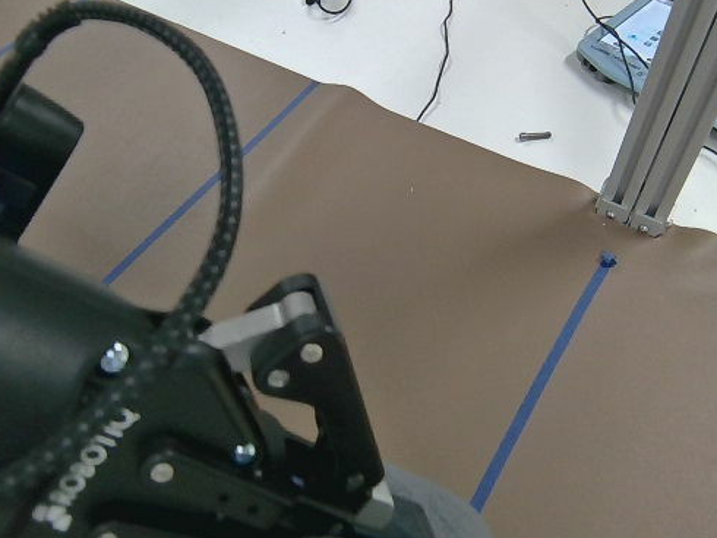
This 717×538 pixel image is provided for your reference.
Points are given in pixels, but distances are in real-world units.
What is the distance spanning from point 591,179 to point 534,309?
301mm

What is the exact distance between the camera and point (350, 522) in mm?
227

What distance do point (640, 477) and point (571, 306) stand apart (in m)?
0.159

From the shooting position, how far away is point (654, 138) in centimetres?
57.7

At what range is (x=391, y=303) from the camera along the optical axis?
2.075ft

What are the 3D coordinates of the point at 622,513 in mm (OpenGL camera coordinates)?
(198, -183, -512)

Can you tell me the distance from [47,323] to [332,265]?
1.596 feet

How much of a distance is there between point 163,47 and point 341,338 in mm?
797

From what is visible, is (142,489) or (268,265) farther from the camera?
(268,265)

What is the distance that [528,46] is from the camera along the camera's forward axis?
100.6 cm

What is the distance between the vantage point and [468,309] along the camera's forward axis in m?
0.624

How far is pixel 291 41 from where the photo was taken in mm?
1042

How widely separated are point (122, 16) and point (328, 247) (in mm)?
462

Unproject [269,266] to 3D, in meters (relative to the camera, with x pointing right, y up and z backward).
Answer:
(-0.087, 0.002, -0.663)

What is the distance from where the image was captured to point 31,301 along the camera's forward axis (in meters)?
0.179

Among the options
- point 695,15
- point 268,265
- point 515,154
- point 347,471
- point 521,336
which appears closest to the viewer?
point 347,471

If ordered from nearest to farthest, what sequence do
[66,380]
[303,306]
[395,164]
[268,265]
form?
[66,380], [303,306], [268,265], [395,164]

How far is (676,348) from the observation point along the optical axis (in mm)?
590

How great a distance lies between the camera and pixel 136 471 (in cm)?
19.9

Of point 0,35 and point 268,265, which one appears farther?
point 0,35

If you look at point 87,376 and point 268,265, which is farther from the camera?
point 268,265

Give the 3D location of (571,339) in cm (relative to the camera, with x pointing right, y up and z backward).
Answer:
(18.8, -6.3, -60.0)

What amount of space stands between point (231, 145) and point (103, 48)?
2.645 feet
